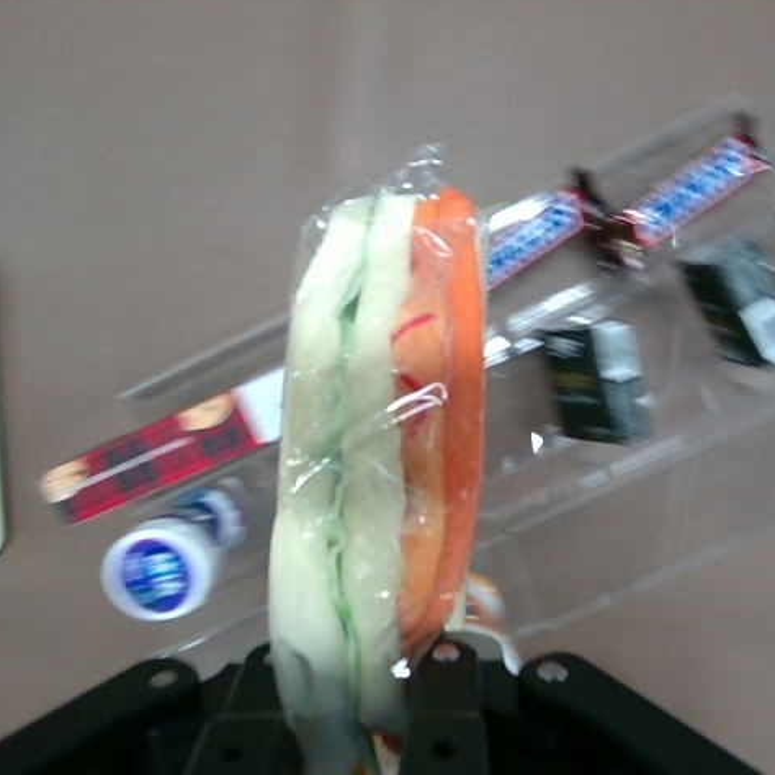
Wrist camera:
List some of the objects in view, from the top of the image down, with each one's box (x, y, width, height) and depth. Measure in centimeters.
chocolate bar: [576, 113, 196, 155], 44.1 cm
chocolate bar: [487, 190, 97, 101], 44.3 cm
small black box: [544, 319, 107, 124], 36.4 cm
white bottle: [101, 484, 146, 136], 35.0 cm

